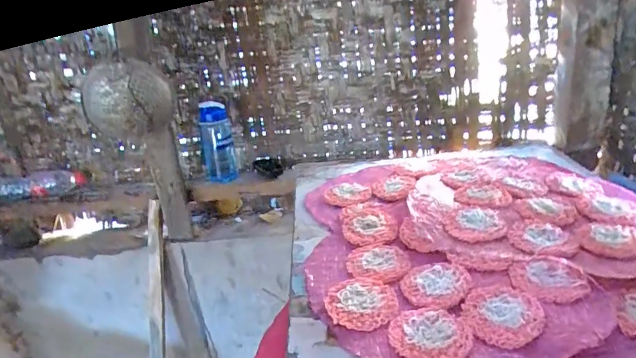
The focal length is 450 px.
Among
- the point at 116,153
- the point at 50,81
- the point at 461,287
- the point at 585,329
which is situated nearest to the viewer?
the point at 585,329

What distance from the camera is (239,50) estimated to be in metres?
1.09

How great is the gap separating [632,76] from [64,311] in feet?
4.83

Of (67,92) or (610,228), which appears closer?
(610,228)

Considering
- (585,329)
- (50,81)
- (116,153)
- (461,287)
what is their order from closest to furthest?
(585,329) < (461,287) < (50,81) < (116,153)

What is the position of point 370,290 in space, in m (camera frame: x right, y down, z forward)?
(0.063, 0.131, 0.534)

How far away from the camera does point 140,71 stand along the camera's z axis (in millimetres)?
904

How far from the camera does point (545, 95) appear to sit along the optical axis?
1.11 m

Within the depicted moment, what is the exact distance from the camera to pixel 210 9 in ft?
3.45

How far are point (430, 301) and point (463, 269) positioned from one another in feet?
0.21

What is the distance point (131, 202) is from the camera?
1.19 m

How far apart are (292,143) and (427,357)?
850mm

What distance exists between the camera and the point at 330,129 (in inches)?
47.58

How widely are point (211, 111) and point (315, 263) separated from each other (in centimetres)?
62.0

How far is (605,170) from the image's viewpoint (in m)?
1.10

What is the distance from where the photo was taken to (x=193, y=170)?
1215 mm

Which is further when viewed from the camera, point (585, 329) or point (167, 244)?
point (167, 244)

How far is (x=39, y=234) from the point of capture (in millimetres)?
1239

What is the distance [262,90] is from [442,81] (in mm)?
458

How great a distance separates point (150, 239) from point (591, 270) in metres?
0.99

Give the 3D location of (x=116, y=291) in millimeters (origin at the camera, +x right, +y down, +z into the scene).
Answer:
(-528, 296, 1183)

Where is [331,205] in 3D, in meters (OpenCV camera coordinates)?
(0.023, 0.045, 0.755)

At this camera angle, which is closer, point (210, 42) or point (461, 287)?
point (461, 287)
